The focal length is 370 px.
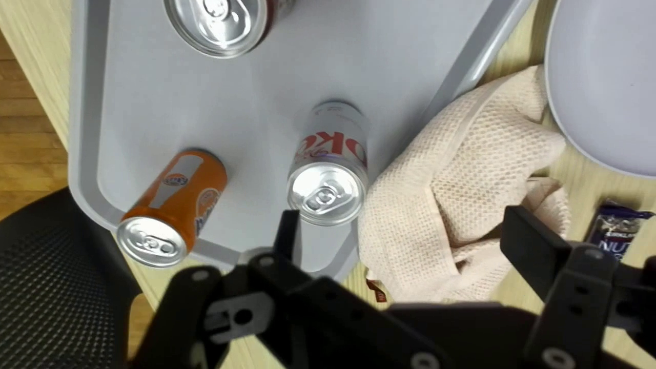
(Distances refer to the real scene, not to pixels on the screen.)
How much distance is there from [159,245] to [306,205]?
12.5 cm

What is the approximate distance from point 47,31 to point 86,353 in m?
0.668

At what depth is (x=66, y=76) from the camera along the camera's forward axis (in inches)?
13.06

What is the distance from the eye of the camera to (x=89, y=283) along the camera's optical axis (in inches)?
30.49

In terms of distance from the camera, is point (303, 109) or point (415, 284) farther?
point (415, 284)

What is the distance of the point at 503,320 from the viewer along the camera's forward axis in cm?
8.8

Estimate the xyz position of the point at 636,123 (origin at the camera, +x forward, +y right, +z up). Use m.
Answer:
(0.314, 0.255, 0.048)

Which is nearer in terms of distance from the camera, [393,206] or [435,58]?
[435,58]

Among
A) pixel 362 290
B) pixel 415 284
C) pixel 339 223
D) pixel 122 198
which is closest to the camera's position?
pixel 339 223

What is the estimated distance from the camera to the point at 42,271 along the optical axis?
2.097 feet

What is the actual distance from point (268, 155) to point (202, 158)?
61 millimetres

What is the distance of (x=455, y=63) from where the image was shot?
0.296 meters

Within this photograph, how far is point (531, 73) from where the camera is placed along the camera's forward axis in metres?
0.293

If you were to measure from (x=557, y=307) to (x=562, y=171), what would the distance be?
1.037ft

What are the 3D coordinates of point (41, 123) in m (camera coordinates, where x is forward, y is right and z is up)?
(1.213, -0.939, 0.184)

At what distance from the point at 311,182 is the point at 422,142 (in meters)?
0.105

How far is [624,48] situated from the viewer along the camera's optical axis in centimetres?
28.4

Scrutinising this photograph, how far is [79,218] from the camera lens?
0.732m

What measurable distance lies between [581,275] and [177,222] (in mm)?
260

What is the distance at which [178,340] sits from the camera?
0.081 meters

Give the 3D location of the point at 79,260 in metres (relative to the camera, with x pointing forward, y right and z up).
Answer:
(0.757, -0.509, -0.162)

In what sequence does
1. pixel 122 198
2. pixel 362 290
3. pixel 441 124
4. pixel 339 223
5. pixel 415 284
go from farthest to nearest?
pixel 362 290
pixel 122 198
pixel 415 284
pixel 441 124
pixel 339 223

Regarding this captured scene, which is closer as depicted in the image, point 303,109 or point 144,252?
point 144,252
